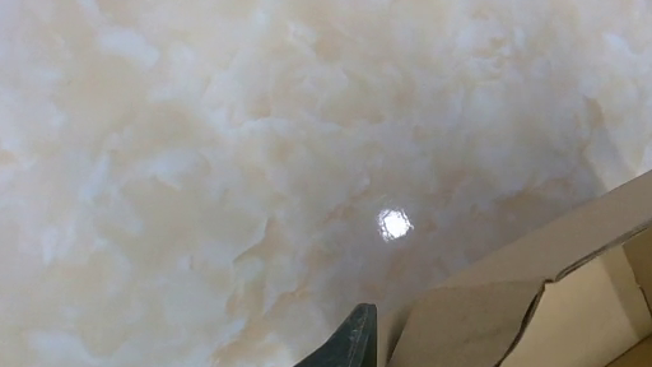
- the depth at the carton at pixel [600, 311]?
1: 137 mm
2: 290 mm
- 2
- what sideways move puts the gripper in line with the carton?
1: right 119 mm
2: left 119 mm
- 1
